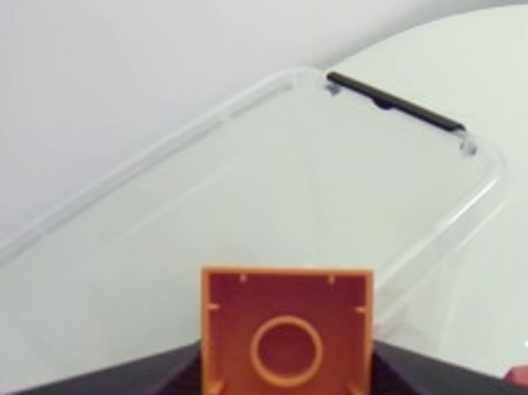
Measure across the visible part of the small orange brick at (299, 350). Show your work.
Real size ~ 3.2 cm
Edges: (202, 350), (370, 350)
Apparent size = 370 - 202 = 168 px
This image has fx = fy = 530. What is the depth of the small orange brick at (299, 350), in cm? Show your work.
Distance = focal length * real size / apparent size = 530 * 3.2 / 168 = 10.1 cm
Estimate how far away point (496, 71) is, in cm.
64.8
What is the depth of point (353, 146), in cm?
35.5
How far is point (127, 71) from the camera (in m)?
0.567
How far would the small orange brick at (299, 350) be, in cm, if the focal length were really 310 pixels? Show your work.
Distance = focal length * real size / apparent size = 310 * 3.2 / 168 = 5.9 cm
